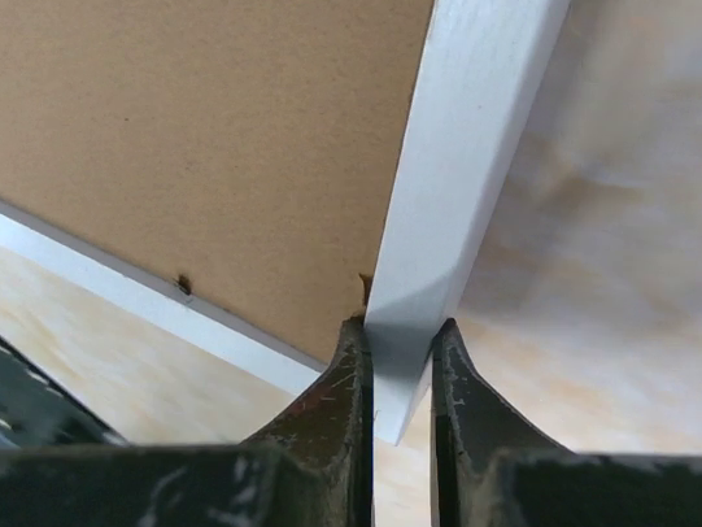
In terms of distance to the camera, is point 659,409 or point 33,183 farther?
point 33,183

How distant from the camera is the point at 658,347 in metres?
0.131

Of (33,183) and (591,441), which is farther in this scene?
(33,183)

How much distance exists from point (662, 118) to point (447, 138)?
0.138ft

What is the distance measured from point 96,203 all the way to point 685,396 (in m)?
0.199

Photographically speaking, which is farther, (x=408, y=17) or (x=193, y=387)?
(x=193, y=387)

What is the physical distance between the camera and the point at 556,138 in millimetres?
114

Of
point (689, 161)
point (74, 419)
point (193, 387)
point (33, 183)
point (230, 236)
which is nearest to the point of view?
point (689, 161)

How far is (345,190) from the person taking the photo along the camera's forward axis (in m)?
0.151

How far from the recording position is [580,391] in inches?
5.98

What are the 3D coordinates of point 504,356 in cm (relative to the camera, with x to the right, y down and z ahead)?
(4.4, 2.7, 15.8)

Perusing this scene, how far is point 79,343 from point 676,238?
10.52 inches

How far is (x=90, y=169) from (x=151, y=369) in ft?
0.342

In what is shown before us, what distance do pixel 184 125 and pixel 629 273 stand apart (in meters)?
0.126

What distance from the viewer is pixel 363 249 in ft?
0.521

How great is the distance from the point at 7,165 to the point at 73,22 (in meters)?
0.085

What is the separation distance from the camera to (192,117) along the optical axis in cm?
16.2

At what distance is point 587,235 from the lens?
0.123m

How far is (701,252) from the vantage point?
0.367 feet

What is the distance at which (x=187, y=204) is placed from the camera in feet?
0.608

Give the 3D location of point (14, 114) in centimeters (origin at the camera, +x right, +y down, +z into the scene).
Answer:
(-11.2, -5.0, 20.4)

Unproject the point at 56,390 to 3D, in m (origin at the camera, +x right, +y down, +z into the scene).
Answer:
(-0.163, 0.071, 0.336)

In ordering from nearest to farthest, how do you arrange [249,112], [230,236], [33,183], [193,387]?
1. [249,112]
2. [230,236]
3. [33,183]
4. [193,387]
